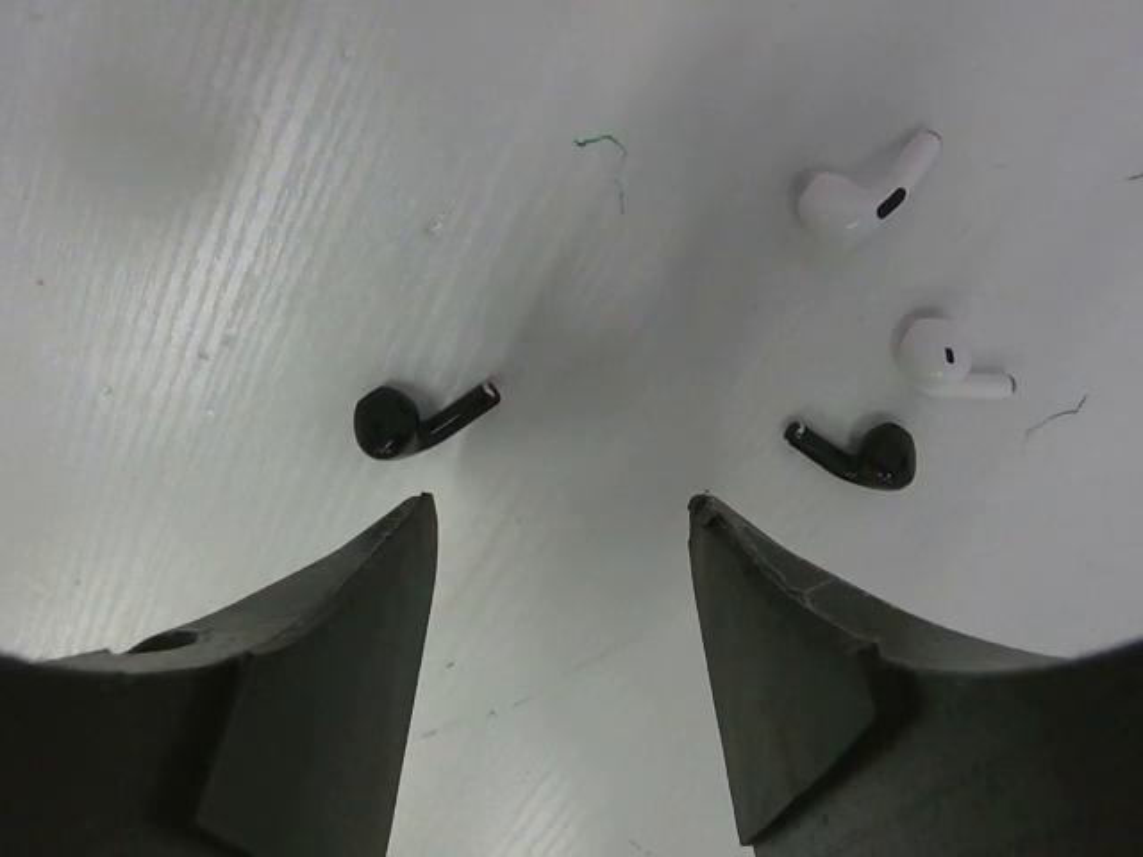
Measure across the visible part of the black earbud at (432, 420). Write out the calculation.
True size ≈ 2.7 cm
Endpoints: (354, 424), (475, 418)
Apparent size = √((475 − 354)² + (424 − 418)²) = 121 px
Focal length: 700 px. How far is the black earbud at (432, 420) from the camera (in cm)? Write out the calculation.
Distance from the camera = focal length × true size / apparent size = 700 × 2.7 / 121 = 15.6 cm
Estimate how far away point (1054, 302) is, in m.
0.166
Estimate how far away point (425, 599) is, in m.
0.137
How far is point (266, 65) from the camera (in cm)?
13.3
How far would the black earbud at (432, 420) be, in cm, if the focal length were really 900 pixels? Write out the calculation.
Distance from the camera = focal length × true size / apparent size = 900 × 2.7 / 121 = 20.1 cm
